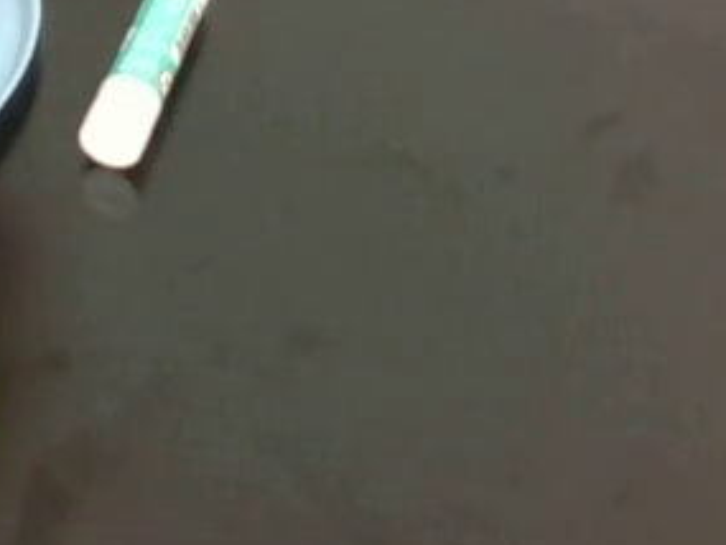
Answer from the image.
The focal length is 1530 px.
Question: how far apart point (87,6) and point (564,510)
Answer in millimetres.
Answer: 208 mm

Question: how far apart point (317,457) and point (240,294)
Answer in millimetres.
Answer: 52 mm

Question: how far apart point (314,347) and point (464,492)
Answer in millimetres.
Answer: 54 mm

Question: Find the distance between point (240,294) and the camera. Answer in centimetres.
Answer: 40.5 cm

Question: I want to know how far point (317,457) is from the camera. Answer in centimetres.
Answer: 37.9 cm

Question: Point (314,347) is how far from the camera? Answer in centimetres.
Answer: 39.9 cm

